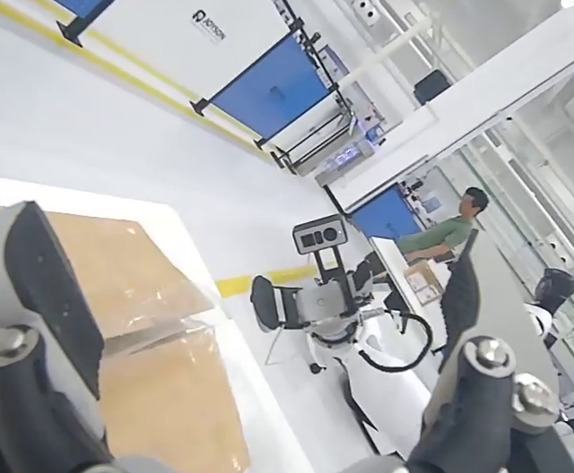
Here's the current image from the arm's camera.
Operator: delta depth the spot at x=315, y=176 vs the spot at x=299, y=405? Measure in meters. Use a full sentence.
Robot: In this image, the spot at x=315, y=176 is behind the spot at x=299, y=405 by roughly 4.27 m.
Operator: The spot at x=355, y=171 is further than the spot at x=276, y=257 by how much? Measure in meters. Use a full sentence.
Robot: The front-to-back separation from the spot at x=276, y=257 back to the spot at x=355, y=171 is 3.63 m.
Operator: What is the distance between the camera and the spot at x=356, y=435? Measure in meters. Use a full sentence.
Robot: From the viewpoint of this photo, the spot at x=356, y=435 is 2.73 m away.
Operator: The spot at x=500, y=2 or the spot at x=159, y=37, farther from camera? Use a full sentence.
Robot: Comparing the spot at x=500, y=2 with the spot at x=159, y=37, the object at greater depth is the spot at x=500, y=2.
